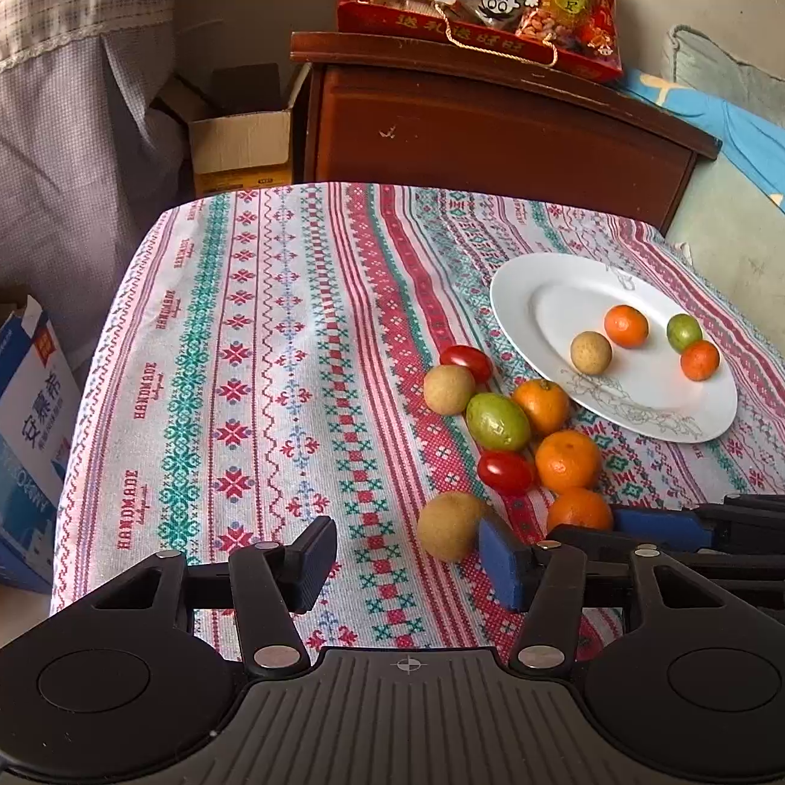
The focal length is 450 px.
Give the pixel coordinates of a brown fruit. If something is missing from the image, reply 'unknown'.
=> (x=449, y=524)
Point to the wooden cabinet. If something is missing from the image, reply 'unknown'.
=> (x=500, y=139)
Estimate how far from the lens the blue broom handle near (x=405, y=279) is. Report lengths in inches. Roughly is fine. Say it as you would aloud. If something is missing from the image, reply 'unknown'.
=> unknown
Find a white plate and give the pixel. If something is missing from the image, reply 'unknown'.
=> (x=519, y=290)
